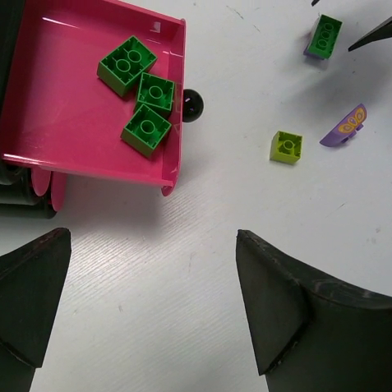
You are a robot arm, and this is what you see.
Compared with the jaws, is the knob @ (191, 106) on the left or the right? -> right
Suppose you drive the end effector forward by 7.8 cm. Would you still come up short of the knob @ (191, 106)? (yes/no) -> yes
